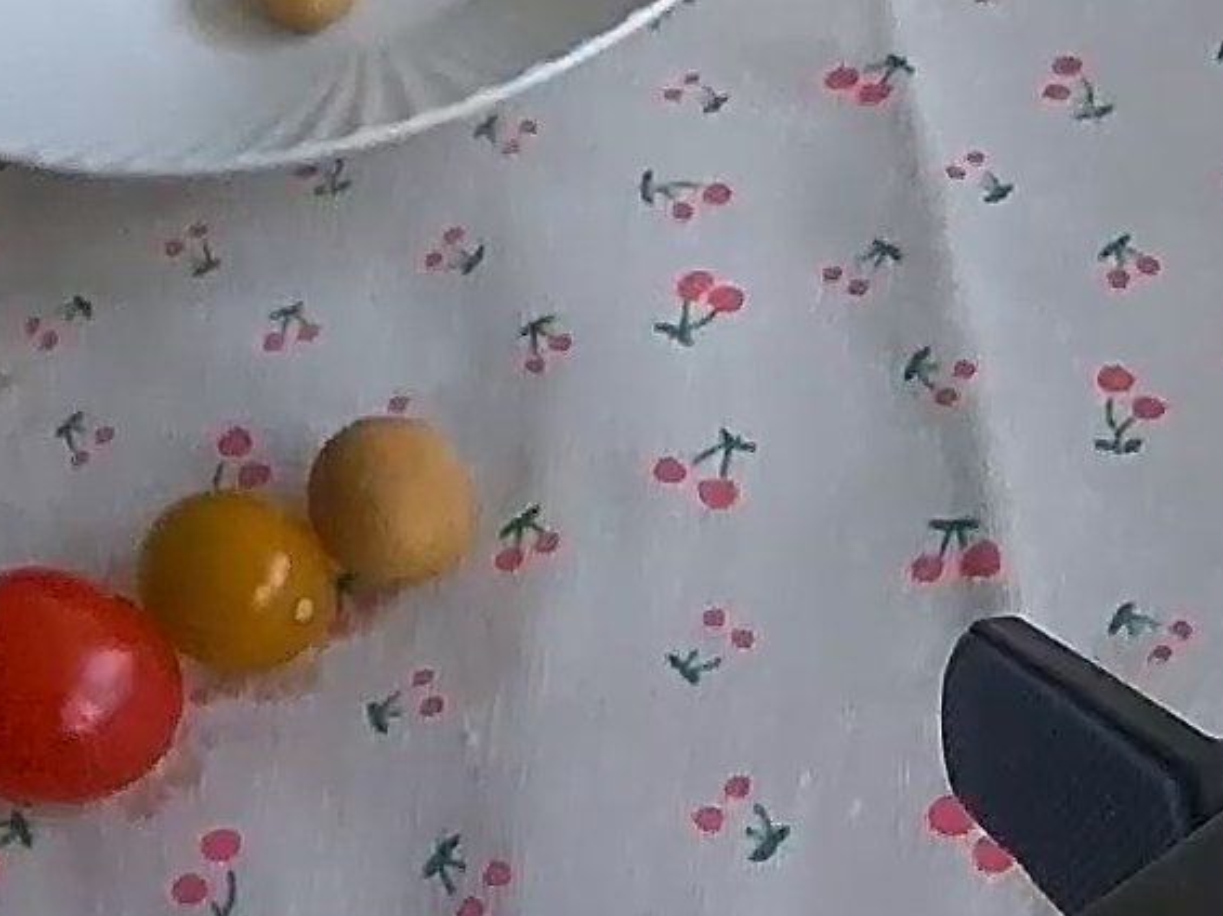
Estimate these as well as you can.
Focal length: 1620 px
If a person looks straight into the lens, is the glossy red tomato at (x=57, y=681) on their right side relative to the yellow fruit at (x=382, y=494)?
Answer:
yes
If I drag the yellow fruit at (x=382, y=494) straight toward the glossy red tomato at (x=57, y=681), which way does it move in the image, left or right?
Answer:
left
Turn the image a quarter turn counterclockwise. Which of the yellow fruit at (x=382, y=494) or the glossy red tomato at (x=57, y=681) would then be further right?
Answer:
the glossy red tomato
